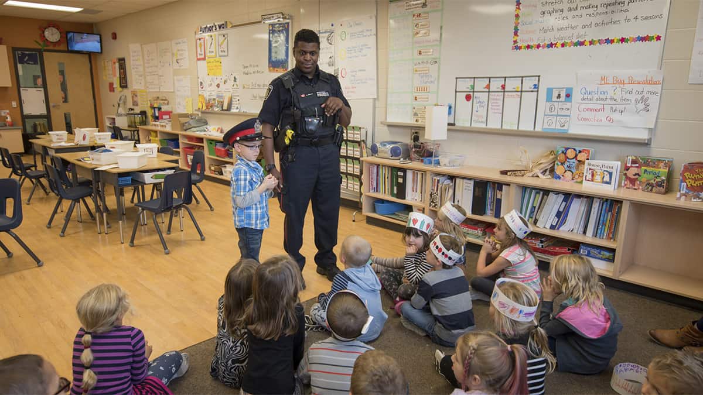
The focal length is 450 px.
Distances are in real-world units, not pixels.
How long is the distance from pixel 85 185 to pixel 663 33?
18.1 ft

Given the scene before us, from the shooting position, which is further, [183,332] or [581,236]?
[581,236]

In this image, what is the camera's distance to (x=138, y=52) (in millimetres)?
9250

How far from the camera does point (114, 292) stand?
1759 millimetres

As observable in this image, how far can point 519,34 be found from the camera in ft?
12.4

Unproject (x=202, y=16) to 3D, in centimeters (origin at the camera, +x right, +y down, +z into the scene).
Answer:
(-241, -294, 736)

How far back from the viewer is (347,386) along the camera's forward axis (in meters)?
1.82

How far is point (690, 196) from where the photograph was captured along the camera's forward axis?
9.66ft

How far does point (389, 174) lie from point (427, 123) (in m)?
0.75

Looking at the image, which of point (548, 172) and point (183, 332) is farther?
point (548, 172)

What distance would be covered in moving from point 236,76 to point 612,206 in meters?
5.54

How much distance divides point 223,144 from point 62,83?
6.31 meters

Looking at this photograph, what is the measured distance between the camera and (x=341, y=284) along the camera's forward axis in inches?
97.7

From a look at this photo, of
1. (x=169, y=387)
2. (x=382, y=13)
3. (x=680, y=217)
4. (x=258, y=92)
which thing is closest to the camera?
(x=169, y=387)

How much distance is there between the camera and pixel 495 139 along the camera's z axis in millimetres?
4125

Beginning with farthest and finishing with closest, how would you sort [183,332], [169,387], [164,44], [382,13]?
1. [164,44]
2. [382,13]
3. [183,332]
4. [169,387]

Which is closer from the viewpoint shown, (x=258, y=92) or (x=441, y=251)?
(x=441, y=251)

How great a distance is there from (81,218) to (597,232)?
5092 millimetres

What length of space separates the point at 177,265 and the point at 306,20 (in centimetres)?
356

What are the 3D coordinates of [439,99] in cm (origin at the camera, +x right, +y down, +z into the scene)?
(87, -97, 445)

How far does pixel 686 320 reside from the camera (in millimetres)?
2863

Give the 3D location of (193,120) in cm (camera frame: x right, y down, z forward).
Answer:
(-264, -128, 756)

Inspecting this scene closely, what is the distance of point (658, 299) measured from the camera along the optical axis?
123 inches
